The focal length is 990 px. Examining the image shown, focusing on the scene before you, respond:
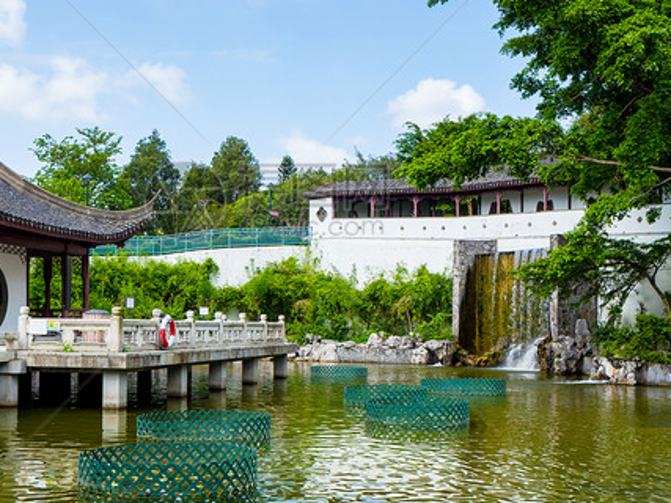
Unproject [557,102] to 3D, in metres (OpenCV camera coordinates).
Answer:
(6.44, -4.35, 29.17)

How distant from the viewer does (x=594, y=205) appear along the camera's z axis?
2680 centimetres

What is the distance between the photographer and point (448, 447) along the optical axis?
1532cm

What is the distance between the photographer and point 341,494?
11.5 m

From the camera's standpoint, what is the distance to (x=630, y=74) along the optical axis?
24182mm

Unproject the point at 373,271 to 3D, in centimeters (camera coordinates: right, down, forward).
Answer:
(163, 85, 4379)

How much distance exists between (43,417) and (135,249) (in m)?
30.0

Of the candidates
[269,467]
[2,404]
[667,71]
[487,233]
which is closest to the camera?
[269,467]

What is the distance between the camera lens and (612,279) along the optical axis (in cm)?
3106

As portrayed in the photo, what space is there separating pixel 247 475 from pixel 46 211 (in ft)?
54.8

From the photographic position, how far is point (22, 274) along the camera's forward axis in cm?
2607

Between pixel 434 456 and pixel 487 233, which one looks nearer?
pixel 434 456

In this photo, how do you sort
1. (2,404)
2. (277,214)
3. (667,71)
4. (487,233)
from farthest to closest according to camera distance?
(277,214)
(487,233)
(667,71)
(2,404)

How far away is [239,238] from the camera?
4604cm

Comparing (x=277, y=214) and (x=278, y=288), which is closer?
(x=278, y=288)

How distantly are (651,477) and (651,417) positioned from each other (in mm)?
7465

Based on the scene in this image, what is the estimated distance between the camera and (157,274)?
44249 millimetres

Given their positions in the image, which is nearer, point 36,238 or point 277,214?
point 36,238

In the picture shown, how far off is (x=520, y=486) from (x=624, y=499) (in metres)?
1.22

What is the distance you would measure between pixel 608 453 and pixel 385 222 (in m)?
29.1

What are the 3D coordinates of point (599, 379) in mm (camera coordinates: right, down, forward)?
(7657, 3710, 29626)

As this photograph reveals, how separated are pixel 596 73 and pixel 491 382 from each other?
8489mm

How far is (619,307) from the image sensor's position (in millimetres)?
31246
